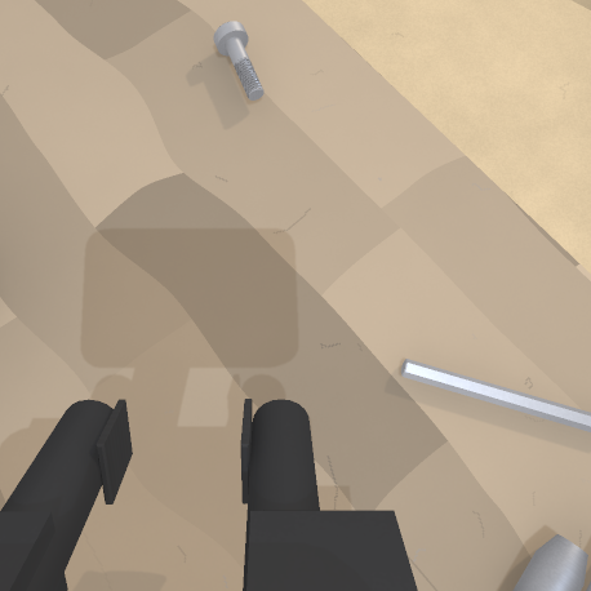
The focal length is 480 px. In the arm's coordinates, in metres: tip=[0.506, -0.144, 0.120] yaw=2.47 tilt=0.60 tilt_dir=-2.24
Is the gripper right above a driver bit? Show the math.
Driver bit: pixel (509, 398)
Going straight down, the gripper lands at: (207, 418)
Offset right in the picture ≈ 0.088 m
Offset up in the picture ≈ 0.005 m
Picture right, in the arm's axes = (cos(yaw), sin(yaw)) = (cos(2.47), sin(2.47)) = (-0.783, 0.622)
Picture up, in the arm's axes = (-sin(yaw), cos(yaw)) = (-0.622, -0.783)
Move = offset right × picture right + offset up × picture up = 0.088 × (-0.783, 0.622) + 0.005 × (-0.622, -0.783) = (-0.072, 0.051) m
Goal = tip + move = (0.506, -0.144) + (-0.072, 0.051) = (0.434, -0.093) m
Distance to move = √((-0.072)² + 0.051²) = 0.088 m
Lined up (within 0.02 m)? 0.088 ≥ 0.02, so no
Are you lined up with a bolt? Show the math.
Bolt: pixel (234, 45)
Going straight down, the gripper lands at: (207, 418)
Offset right in the picture ≈ 0.007 m
Offset up in the picture ≈ 0.121 m
Picture right, in the arm's axes = (cos(yaw), sin(yaw)) = (cos(2.47), sin(2.47)) = (-0.783, 0.622)
Picture up, in the arm's axes = (-sin(yaw), cos(yaw)) = (-0.622, -0.783)
Move = offset right × picture right + offset up × picture up = 0.007 × (-0.783, 0.622) + 0.121 × (-0.622, -0.783) = (-0.081, -0.090) m
Goal = tip + move = (0.506, -0.144) + (-0.081, -0.090) = (0.425, -0.234) m
Distance to move = √((-0.081)² + (-0.090)²) = 0.121 m
Lined up (within 0.02 m)? 0.121 ≥ 0.02, so no
